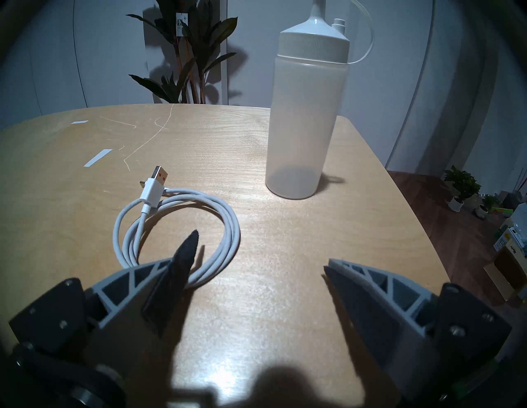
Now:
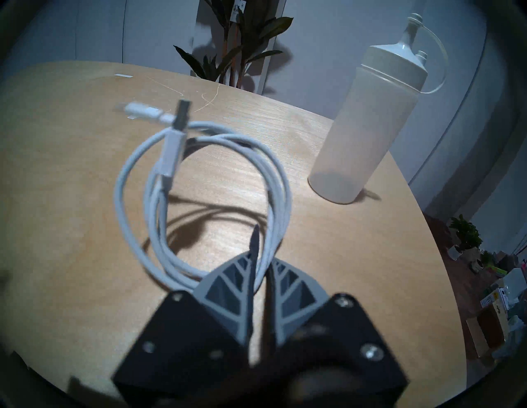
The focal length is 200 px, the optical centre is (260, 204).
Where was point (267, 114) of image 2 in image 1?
[222, 123]
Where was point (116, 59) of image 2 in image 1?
[76, 104]
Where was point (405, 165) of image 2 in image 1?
[385, 131]
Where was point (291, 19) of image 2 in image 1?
[235, 19]
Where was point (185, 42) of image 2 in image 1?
[140, 68]
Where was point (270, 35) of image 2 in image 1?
[220, 39]
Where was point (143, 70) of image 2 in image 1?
[97, 111]
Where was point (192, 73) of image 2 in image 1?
[154, 97]
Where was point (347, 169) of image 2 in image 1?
[295, 164]
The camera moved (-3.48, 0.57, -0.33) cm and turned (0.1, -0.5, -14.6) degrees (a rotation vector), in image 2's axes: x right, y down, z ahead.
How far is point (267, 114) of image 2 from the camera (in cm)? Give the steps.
Match in image 1: (222, 123)
Lens distortion: small
With the camera's turn undone = (222, 123) rotated by (-0.1, 0.5, 14.6) degrees = (245, 117)
Parallax in x = 245 - 267 = -22 px
Pixels from centre = 245 - 260 = -15 px
Depth = (focal length * move right - pixels from centre * move ahead) / parallax = (200 * (-3.48) - (-15) * (-0.33)) / (-22) = (-696 - 4.95) / (-22) = -700.95 / (-22) = 31.9 cm
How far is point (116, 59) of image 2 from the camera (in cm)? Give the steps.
Match in image 1: (76, 104)
Lens distortion: too large to triangulate
Depth: about 140.3 cm
